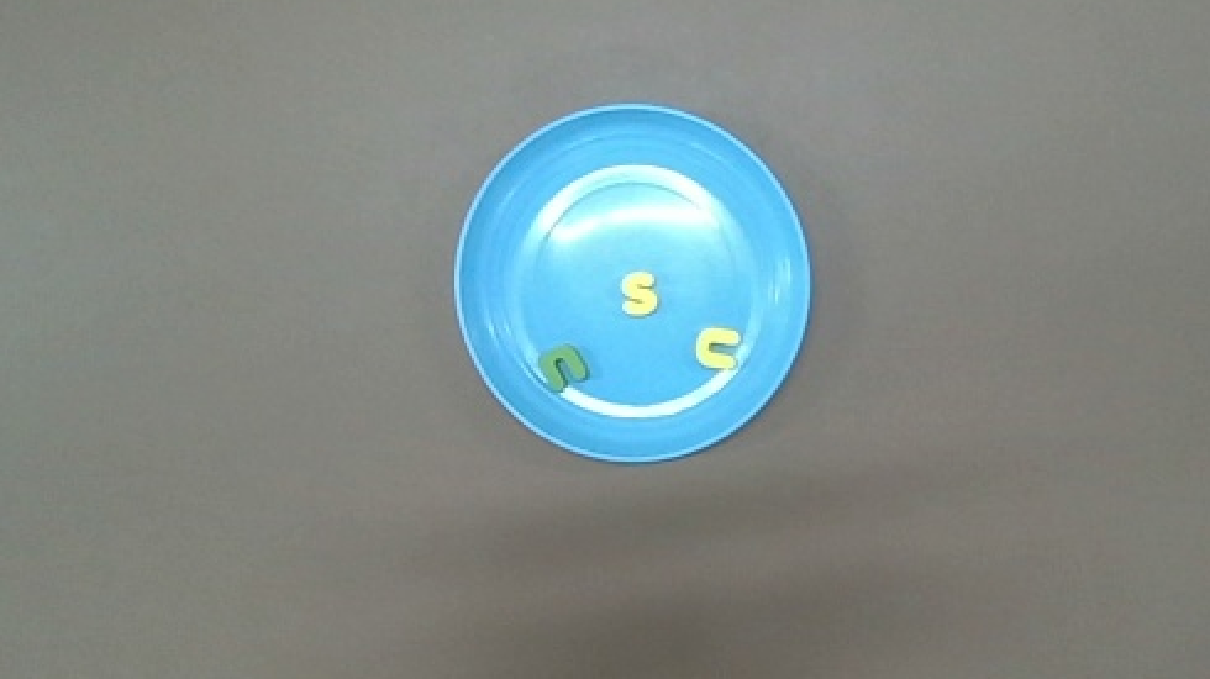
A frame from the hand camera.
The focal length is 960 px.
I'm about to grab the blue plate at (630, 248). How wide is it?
0.196 m
